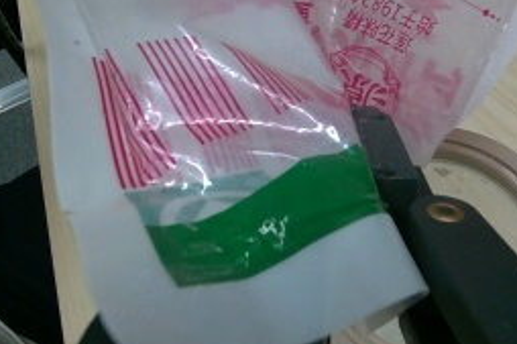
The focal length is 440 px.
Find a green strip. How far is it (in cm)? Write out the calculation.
Pixel: (220, 249)
Edges: (256, 193), (284, 259)
Size in the image = √((284 − 256)² + (259 − 193)²) = 72 px
Real size ≈ 1.1 cm
Distance = focal length × real size ÷ size in the image = 440 × 1.1 ÷ 72 = 6.7 cm
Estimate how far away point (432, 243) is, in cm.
6.6
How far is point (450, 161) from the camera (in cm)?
14.9
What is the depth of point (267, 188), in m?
0.072
